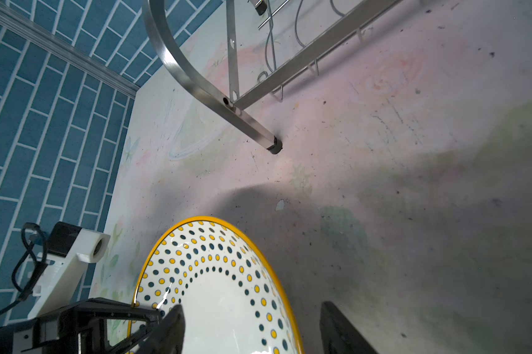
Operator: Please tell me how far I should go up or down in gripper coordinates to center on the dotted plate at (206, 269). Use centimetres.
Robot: Down: 8.3 cm.
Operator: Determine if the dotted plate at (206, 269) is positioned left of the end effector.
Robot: Yes.
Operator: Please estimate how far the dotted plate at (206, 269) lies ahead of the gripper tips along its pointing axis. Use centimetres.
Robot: 10.4 cm.
